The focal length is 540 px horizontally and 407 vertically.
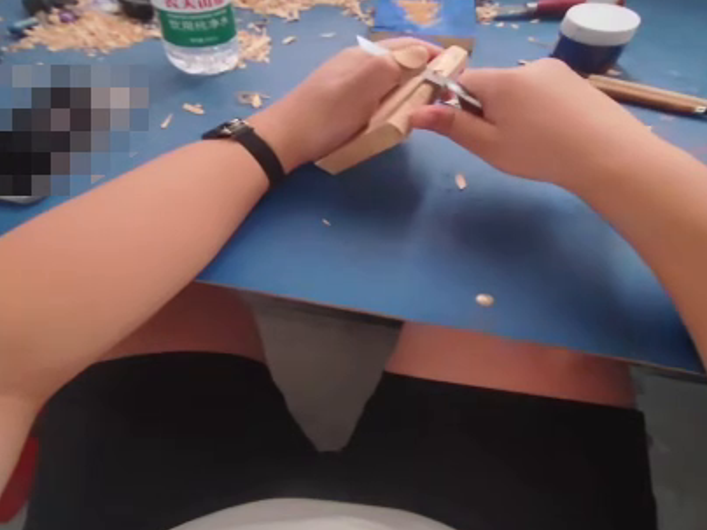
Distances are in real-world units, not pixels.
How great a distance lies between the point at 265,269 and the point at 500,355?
0.201m

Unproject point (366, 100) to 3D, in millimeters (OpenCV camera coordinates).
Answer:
(8, -131, 316)

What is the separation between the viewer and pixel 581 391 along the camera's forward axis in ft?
1.352

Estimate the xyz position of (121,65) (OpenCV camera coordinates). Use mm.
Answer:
(-215, -246, 485)

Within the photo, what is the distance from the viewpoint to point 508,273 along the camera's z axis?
343mm

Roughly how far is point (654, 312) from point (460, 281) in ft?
0.372

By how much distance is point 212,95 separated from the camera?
45.2cm

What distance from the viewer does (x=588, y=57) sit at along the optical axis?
47.1 cm

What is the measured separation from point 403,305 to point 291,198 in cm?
12.9

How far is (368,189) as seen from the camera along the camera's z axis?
384 millimetres

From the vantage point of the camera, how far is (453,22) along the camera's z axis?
0.507 m

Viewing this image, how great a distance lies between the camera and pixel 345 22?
1.749 feet

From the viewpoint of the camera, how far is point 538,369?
0.409 m

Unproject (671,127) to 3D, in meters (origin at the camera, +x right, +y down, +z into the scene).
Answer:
(0.267, -0.153, 0.450)

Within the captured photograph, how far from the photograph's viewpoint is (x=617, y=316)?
32.6 centimetres
